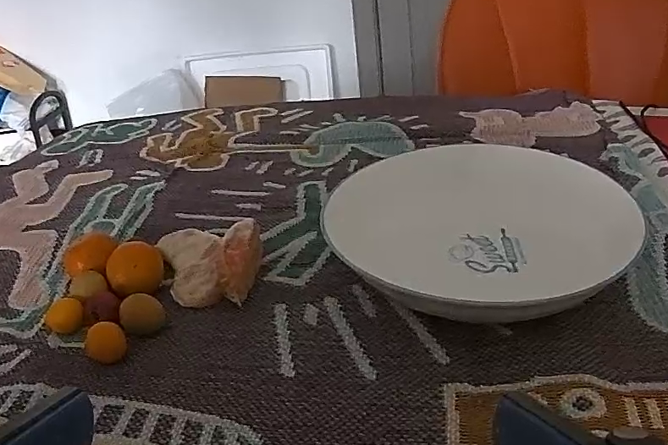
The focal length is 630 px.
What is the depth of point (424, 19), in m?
1.77
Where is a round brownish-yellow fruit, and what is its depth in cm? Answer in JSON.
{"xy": [141, 312], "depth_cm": 37.1}
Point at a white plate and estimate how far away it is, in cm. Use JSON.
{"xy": [466, 232], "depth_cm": 42.7}
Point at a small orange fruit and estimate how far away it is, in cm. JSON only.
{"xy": [136, 262], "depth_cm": 40.4}
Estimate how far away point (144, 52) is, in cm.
196.5
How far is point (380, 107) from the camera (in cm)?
68.3
